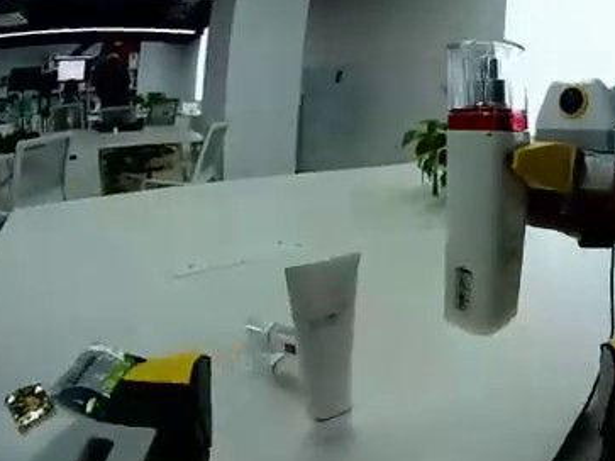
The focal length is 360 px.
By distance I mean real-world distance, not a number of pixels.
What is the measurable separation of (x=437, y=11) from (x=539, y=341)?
3.023m

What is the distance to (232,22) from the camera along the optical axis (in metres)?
2.628

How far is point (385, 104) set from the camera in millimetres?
3177

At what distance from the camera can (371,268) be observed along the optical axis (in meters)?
0.653

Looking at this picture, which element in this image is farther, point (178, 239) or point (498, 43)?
point (178, 239)

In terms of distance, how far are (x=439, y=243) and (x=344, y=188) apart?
0.502 metres

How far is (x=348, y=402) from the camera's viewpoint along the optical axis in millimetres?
303

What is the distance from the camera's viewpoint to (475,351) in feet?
1.360

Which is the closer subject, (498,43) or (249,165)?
(498,43)

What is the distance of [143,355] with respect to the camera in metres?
0.408

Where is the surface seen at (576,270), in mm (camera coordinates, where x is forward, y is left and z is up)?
(597, -553, -102)

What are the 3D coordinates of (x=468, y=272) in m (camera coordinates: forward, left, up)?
(0.185, -0.088, -0.025)

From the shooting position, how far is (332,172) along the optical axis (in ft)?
4.778

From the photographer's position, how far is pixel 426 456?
275 mm

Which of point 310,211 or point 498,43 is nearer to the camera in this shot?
point 498,43

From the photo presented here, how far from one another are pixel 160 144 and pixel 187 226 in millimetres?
1790

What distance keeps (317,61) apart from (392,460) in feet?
13.862

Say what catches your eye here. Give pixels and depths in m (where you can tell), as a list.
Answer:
- white squeeze tube (324, 336): 0.265 m
- green-printed sachet (95, 375)
- white rounded worktop (107, 322): 0.460 m
